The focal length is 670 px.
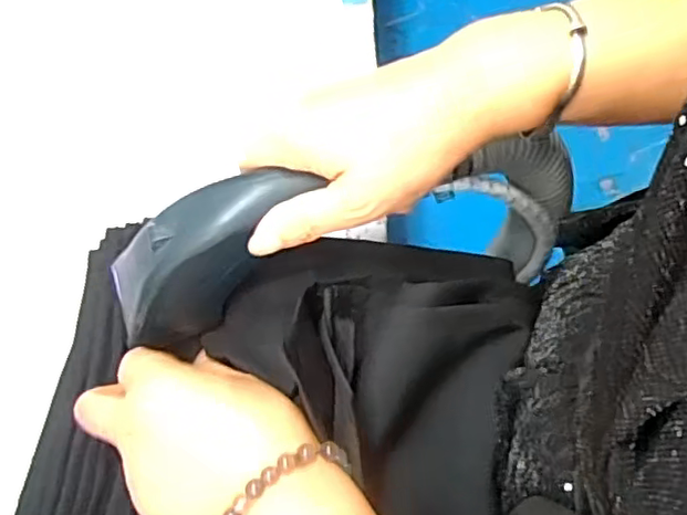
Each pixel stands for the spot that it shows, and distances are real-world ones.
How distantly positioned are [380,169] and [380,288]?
0.305ft

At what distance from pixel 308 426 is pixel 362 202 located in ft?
0.34

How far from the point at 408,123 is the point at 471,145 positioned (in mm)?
30

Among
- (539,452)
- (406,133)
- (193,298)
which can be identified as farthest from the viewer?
(193,298)

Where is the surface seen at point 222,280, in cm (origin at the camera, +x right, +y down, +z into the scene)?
(-6.5, 1.2, 36.4)

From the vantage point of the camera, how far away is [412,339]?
331 millimetres

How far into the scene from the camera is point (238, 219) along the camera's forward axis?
33.1 centimetres

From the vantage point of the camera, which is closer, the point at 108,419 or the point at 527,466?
the point at 527,466

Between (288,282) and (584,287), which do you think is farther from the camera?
(288,282)

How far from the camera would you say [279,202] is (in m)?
0.33

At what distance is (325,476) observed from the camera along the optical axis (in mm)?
292

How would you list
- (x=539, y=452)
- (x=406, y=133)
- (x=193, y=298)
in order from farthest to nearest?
(x=193, y=298) → (x=406, y=133) → (x=539, y=452)

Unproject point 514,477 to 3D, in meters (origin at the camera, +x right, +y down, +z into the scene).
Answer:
(0.075, 0.097, 0.294)

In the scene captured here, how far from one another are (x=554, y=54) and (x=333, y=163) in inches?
4.32

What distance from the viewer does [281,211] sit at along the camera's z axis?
32.5 centimetres

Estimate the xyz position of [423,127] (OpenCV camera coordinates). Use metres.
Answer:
(0.036, -0.059, 0.305)

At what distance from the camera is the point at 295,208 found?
0.32 metres

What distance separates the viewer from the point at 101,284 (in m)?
0.40

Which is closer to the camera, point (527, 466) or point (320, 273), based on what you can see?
point (527, 466)

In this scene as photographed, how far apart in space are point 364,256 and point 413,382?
8.4 cm

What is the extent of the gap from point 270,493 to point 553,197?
236mm

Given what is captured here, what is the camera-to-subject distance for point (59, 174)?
0.63m

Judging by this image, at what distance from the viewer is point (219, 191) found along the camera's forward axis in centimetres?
33.6
